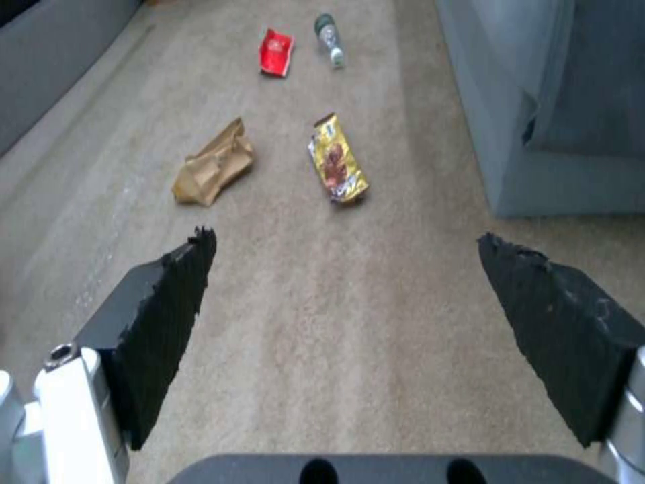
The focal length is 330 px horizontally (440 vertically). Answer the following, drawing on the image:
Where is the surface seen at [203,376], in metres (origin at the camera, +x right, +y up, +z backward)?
(-0.170, -0.141, -0.464)

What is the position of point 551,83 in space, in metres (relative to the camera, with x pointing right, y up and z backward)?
(0.232, 0.122, -0.329)

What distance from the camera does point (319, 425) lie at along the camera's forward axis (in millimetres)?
403

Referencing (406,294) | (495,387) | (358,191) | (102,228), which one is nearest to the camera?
(495,387)

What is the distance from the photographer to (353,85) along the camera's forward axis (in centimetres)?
82.6

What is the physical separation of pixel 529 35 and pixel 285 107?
58.1 centimetres

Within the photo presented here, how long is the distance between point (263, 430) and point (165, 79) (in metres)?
0.953

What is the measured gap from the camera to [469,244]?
508mm

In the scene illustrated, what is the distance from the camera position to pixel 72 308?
0.579 metres

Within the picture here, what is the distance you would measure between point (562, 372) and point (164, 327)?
0.106 meters

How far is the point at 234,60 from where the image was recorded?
102.8 cm

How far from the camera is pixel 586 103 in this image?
33.3 cm

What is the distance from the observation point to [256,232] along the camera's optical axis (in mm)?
602

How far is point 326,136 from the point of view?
694 millimetres

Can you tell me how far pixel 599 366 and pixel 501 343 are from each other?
1.276 ft

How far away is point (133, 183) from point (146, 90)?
1.272 feet

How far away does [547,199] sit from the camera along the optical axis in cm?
48.1

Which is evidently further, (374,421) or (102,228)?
(102,228)

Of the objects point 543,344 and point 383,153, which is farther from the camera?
point 383,153

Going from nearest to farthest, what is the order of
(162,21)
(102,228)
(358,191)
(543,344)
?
(543,344) < (358,191) < (102,228) < (162,21)

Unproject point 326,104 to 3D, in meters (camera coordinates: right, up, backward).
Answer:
(0.009, 0.255, -0.796)

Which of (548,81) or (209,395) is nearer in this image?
(548,81)

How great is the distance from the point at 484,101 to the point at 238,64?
29.55 inches
